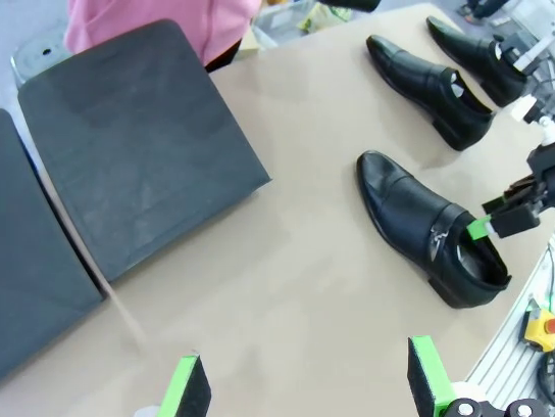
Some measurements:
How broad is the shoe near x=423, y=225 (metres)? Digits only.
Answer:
0.099
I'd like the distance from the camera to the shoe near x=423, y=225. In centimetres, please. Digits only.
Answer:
47.2
